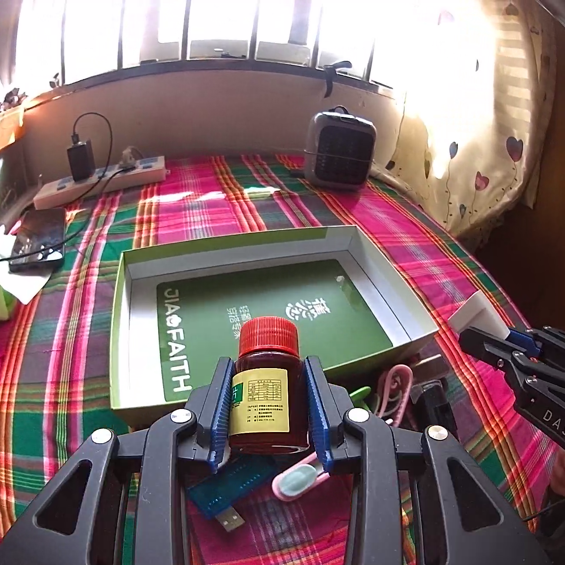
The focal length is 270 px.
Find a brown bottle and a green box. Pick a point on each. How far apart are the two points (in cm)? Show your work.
Brown bottle: at (270, 401), depth: about 8.8 cm
Green box: at (185, 299), depth: about 22.7 cm
Gap in the image plane: about 7.9 cm
Depth gap = 22.7 - 8.8 = 13.9 cm
Straight-line distance = sqrt(gap in the image plane^2 + depth gap^2) = sqrt(7.9^2 + 13.9^2) = 16.0 cm
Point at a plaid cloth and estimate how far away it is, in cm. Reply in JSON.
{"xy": [48, 403], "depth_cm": 14.3}
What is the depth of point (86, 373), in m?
0.168
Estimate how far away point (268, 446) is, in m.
0.085
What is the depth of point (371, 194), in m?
0.451
